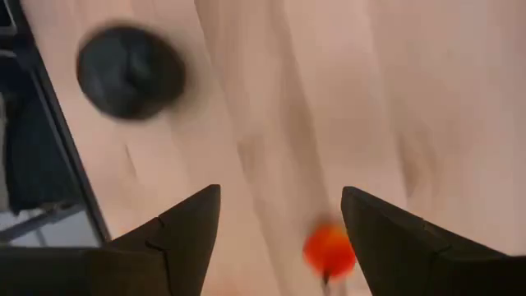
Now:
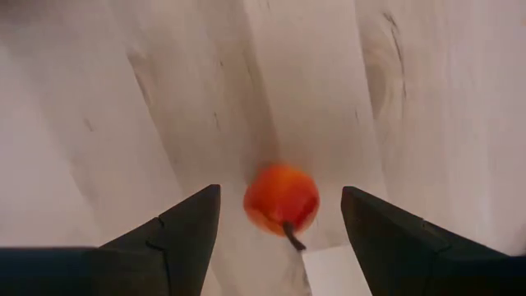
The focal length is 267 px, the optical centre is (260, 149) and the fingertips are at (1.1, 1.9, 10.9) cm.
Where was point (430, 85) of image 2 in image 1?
[459, 178]
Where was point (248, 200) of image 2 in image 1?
[305, 248]
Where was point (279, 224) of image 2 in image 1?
[322, 270]
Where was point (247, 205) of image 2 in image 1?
[304, 252]
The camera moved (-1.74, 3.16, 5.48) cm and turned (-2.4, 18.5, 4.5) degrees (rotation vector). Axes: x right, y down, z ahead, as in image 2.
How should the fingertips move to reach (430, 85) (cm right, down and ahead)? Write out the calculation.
Same point in image 1: (459, 178)
Lens distortion: small
Without the rotation = (459, 178) rotated by (2.4, -18.5, -4.5) degrees = (348, 153)
Disparity in x = 348 - 430 = -82 px
Pixels from centre = 348 - 260 = 88 px
Depth = (focal length * move right - pixels from centre * move ahead) / disparity = (267 * (-1.74) - 88 * 5.48) / (-82) = (-464.58 - 482.24) / (-82) = -946.82 / (-82) = 11.5 cm
Right of the camera = (x - centre x) * depth / focal length = (430 - 260) * 11.5 / 267 = 7.3 cm
Down from the camera = (y - centre y) * depth / focal length = (85 - 149) * 11.5 / 267 = -2.8 cm
From the fingertips = (right, down, depth) - fingertips = (7.3, -2.8, 11.5) - (1.1, 1.9, 10.9) = (6.2, -4.7, 0.6) cm
If I closed now, would that point be between the fingertips? no
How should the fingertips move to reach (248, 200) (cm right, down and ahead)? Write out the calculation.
Same point in image 1: (305, 248)
Lens distortion: small
Without the rotation = (305, 248) rotated by (2.4, -18.5, -4.5) degrees = (225, 234)
Disparity in y = 234 - 200 = 34 px
Pixels from centre = 234 - 149 = 85 px
Depth = (focal length * move down - pixels from centre * move ahead) / disparity = (267 * 3.16 - 85 * 5.48) / 34 = (843.72 - 465.8) / 34 = 377.92 / 34 = 11.1 cm
Right of the camera = (x - centre x) * depth / focal length = (248 - 260) * 11.1 / 267 = -0.5 cm
Down from the camera = (y - centre y) * depth / focal length = (200 - 149) * 11.1 / 267 = 2.1 cm
From the fingertips = (right, down, depth) - fingertips = (-0.5, 2.1, 11.1) - (1.1, 1.9, 10.9) = (-1.6, 0.2, 0.2) cm
If I closed now, would that point be between the fingertips? yes
